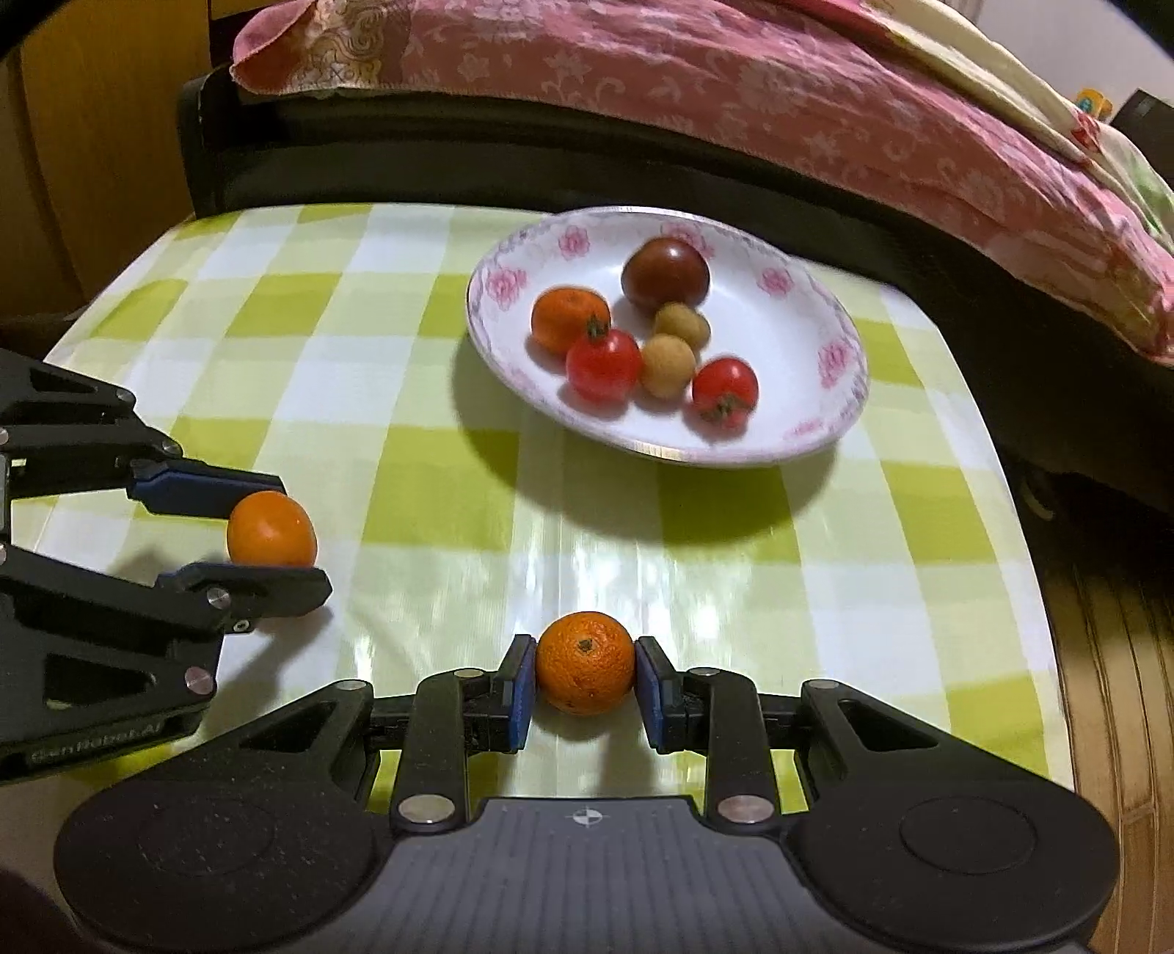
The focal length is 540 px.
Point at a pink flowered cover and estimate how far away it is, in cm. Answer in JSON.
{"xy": [760, 78], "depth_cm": 22.9}
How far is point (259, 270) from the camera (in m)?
0.257
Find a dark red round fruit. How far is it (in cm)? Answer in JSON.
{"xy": [666, 269], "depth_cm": 23.1}
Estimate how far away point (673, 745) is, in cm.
10.0
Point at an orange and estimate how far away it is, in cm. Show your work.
Position in the image: (585, 664)
Endpoints: (585, 612), (585, 714)
Size in the image = 714 - 612 = 102 px
Physical size ≈ 2.7 cm
Distance from the camera = focal length × physical size / size in the image = 540 × 2.7 / 102 = 14.3 cm
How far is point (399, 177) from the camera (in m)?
0.288
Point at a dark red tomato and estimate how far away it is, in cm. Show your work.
Position in the image: (723, 385)
Endpoints: (694, 380), (757, 401)
Size in the image = √((757 - 694)² + (401 - 380)²) = 66 px
Physical size ≈ 2.7 cm
Distance from the camera = focal length × physical size / size in the image = 540 × 2.7 / 66 = 22.1 cm
